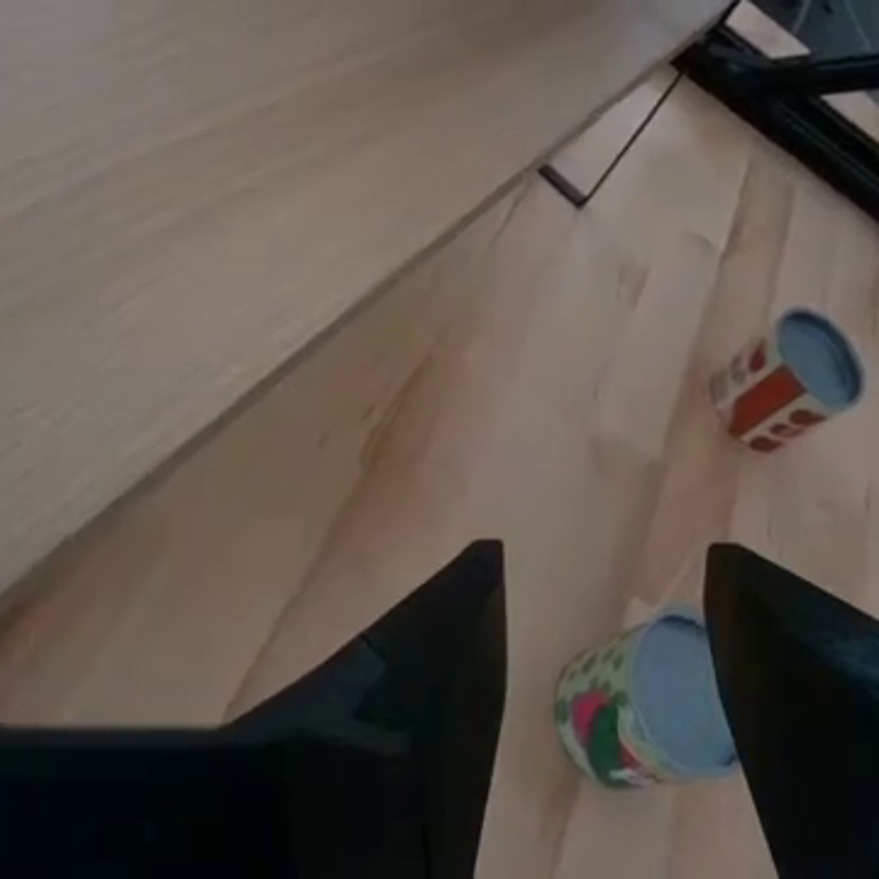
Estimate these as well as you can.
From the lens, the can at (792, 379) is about 418 millimeters away.
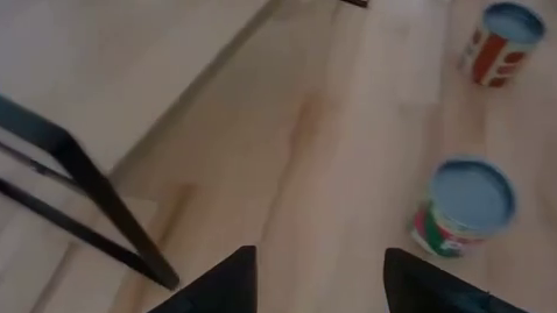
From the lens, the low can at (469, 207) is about 276 millimeters away.
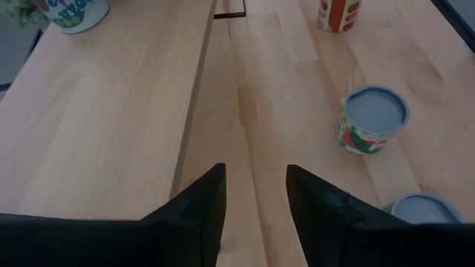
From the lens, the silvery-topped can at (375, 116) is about 263 millimeters away.
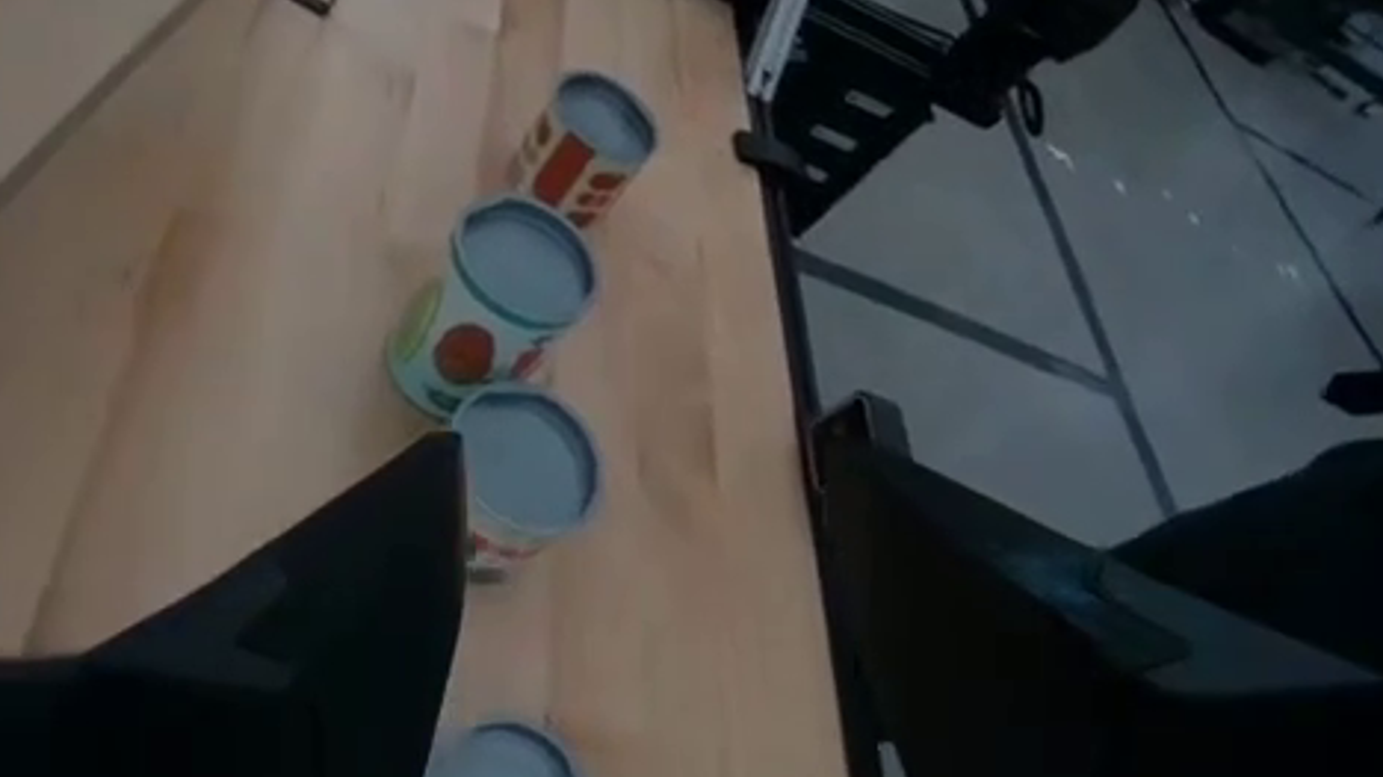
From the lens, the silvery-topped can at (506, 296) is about 372 millimeters away.
